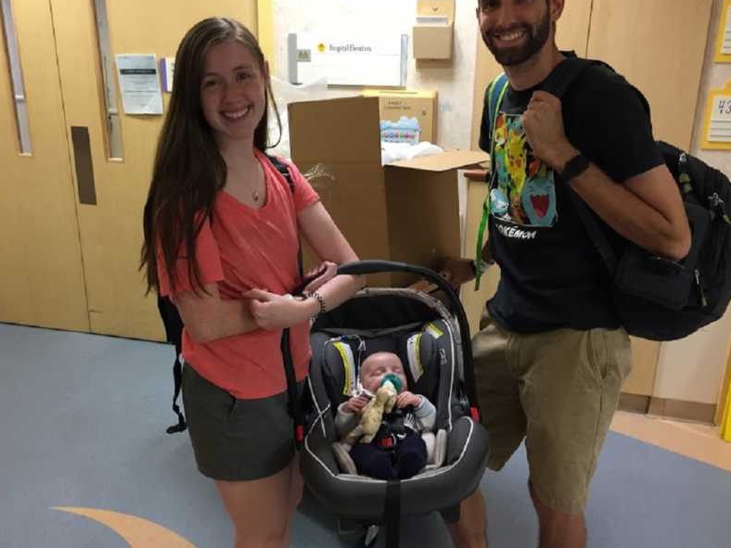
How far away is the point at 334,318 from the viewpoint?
180 cm

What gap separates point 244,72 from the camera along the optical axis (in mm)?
1093

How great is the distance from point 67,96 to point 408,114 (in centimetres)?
183

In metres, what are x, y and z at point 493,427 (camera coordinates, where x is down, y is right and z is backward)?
(0.40, 0.33, -1.59)

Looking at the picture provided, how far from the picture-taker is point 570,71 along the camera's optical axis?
121 centimetres

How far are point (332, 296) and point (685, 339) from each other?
206 cm

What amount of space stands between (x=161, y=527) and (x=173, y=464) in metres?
0.35

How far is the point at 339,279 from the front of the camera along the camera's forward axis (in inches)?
48.0

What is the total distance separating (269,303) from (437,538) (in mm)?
1238

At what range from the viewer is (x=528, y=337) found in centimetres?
140

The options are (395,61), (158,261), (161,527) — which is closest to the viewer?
(158,261)

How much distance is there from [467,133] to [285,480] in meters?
1.93

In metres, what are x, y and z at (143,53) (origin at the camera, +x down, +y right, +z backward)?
(-1.11, -1.12, -2.98)

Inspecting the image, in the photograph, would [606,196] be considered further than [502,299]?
No

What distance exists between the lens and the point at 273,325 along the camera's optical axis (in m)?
1.10

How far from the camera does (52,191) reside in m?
3.32

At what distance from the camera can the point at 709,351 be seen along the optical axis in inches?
106

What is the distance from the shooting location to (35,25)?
10.0ft

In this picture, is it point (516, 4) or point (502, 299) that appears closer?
point (516, 4)

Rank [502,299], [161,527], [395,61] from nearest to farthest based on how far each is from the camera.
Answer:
1. [502,299]
2. [161,527]
3. [395,61]

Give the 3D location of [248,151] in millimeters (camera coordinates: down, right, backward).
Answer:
(-238, -229, -1166)

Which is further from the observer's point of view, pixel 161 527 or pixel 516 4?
pixel 161 527

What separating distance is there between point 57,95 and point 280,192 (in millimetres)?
2546
